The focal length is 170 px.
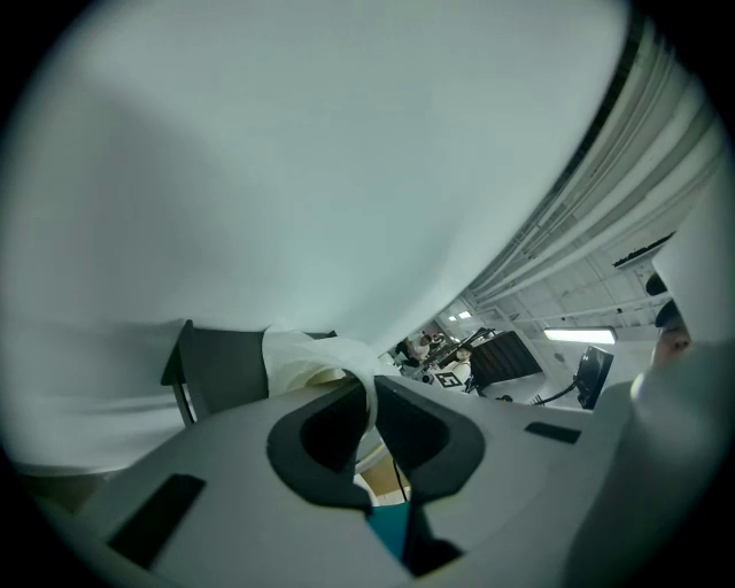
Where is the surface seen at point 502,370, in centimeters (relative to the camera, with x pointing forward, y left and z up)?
(334.1, -321.6, -182.0)

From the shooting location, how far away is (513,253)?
1.54 meters

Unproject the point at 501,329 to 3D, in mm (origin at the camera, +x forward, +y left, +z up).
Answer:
(3409, -3094, -806)

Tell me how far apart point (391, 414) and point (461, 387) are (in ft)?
1.10

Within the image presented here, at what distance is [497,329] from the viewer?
3.58 metres

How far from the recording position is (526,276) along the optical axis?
5.446 ft

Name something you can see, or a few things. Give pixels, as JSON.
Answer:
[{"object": "old roll", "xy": [301, 354]}, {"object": "figures", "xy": [422, 350]}, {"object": "holder", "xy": [224, 366]}]

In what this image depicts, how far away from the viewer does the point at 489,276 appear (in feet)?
8.09

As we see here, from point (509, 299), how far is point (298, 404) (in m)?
3.57

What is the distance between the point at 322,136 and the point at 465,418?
125 mm

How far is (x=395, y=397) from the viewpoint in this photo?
0.268 ft

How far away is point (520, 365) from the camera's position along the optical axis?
2940 millimetres

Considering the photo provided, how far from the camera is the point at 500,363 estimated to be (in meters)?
3.39

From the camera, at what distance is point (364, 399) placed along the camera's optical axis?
0.10 m
